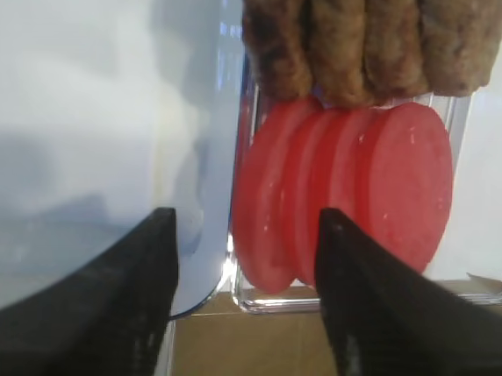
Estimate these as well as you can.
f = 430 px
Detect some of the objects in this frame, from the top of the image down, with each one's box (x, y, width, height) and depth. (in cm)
red tomato slice: [233, 98, 89, 196], 15.3 cm
red tomato slice: [356, 103, 97, 169], 18.8 cm
red tomato slice: [295, 109, 83, 176], 15.9 cm
red tomato slice: [280, 110, 62, 172], 15.2 cm

